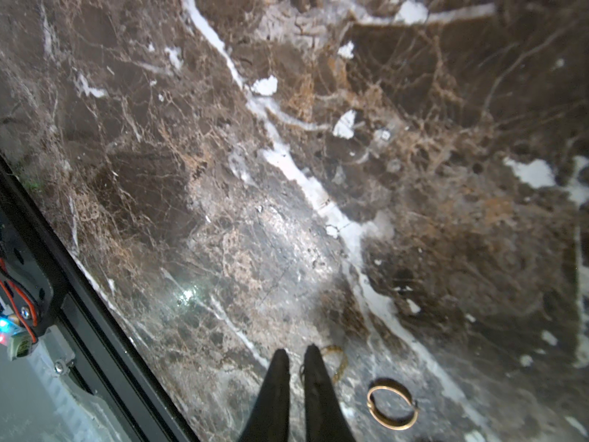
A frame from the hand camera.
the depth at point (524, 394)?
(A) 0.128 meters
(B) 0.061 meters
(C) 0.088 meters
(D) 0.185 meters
(C)
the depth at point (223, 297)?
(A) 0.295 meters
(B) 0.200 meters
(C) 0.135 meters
(C)
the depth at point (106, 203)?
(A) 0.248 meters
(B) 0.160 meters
(B)
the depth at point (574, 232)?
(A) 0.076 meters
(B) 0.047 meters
(A)
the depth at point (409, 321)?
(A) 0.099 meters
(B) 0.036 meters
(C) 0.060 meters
(A)
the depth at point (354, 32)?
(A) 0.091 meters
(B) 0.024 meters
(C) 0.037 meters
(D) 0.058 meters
(A)
